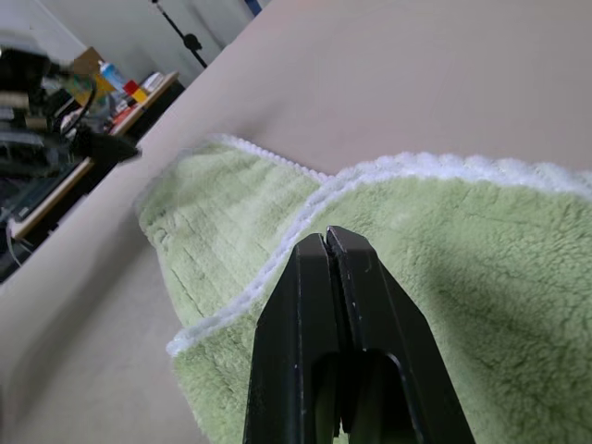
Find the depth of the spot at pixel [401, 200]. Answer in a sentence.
From where the picture was taken, the spot at pixel [401, 200] is about 14.6 centimeters away.

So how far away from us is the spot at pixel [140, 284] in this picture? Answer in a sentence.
From the lens, the spot at pixel [140, 284] is about 26.8 centimeters away.

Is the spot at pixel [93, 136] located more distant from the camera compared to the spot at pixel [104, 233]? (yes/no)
no

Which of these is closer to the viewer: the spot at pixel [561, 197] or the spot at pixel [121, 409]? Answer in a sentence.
Looking at the spot at pixel [561, 197] and the spot at pixel [121, 409], what sits nearer the lens is the spot at pixel [561, 197].

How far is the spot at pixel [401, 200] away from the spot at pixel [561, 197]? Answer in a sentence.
A straight line from the spot at pixel [401, 200] to the spot at pixel [561, 197] would be 5.3 centimeters long.

